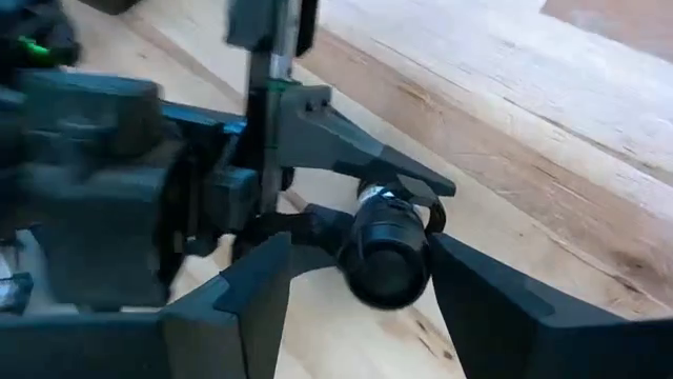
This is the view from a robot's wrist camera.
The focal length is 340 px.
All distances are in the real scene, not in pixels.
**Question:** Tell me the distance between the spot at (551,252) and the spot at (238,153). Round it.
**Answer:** 16 centimetres.

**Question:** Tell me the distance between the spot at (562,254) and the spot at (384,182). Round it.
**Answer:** 10 centimetres.

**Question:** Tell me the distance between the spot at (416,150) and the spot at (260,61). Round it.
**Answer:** 10 centimetres.

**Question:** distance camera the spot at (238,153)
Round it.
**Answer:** 14 centimetres.

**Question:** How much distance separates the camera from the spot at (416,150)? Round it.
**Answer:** 20 centimetres.

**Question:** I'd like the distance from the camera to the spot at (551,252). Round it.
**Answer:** 17 centimetres.

